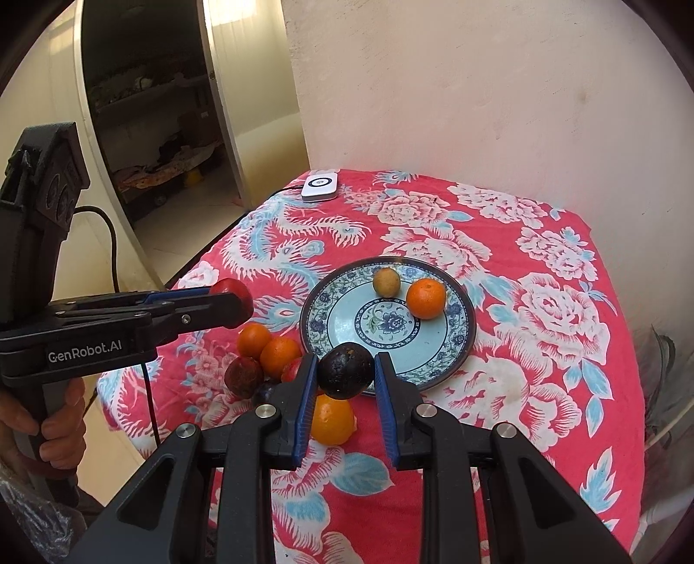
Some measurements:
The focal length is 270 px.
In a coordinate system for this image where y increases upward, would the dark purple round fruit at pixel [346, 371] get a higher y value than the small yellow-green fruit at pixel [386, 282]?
no

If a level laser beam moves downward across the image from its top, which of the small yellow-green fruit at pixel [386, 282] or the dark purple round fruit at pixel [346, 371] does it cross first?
the small yellow-green fruit

